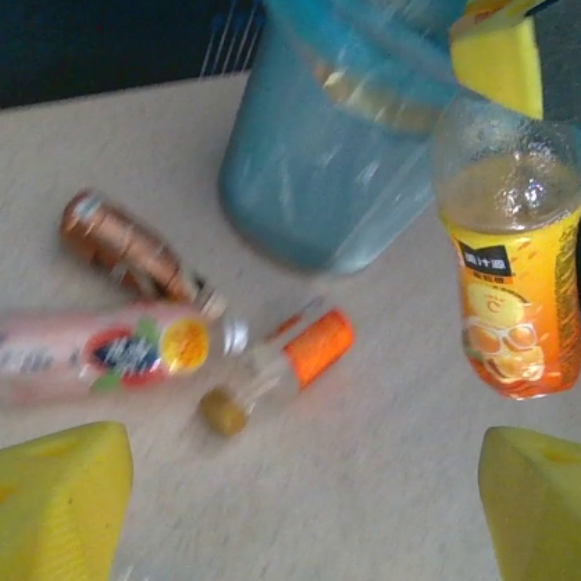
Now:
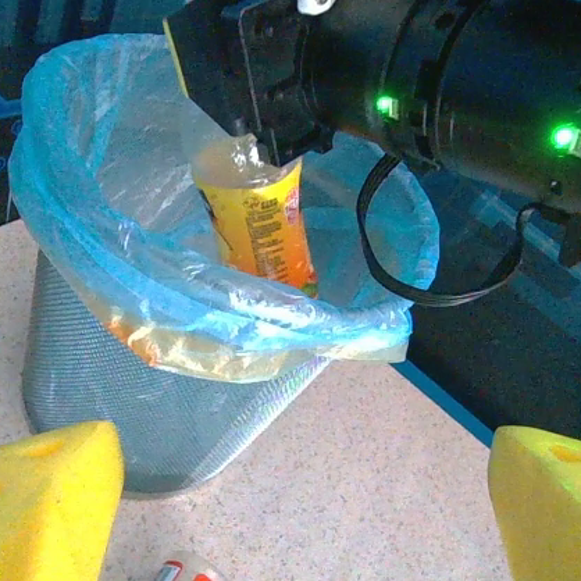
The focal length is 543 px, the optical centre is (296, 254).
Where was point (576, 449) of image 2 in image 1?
on the gripper
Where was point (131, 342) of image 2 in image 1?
[325, 87]
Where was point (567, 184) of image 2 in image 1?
moved
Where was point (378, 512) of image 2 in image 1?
hidden
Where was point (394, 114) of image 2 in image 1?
moved
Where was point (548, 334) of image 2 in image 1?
out of view
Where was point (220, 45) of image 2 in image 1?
out of view
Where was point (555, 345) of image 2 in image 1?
out of view
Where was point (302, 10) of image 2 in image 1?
out of view
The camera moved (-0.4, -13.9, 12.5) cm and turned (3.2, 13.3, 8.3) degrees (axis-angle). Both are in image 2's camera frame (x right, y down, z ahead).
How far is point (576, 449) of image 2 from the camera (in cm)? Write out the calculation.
Match in image 1: it moves with the camera, so can't triangulate
Estimated depth ~ 7.9 cm
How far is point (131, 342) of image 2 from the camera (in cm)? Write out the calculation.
Match in image 1: (325, 87)
Lens distortion: small
Without the rotation = (325, 87) rotated by (-3.2, -13.3, -8.3) degrees = (176, 124)
Disparity in y = 124 - 342 = -218 px
Pixels from centre = 124 - 254 = -130 px
Depth = (focal length * move down - pixels from centre * move ahead) / disparity = (543 * (-13.9) - (-130) * 12.5) / (-218) = (-7547.7 - (-1625)) / (-218) = -5922.7 / (-218) = 27.2 cm
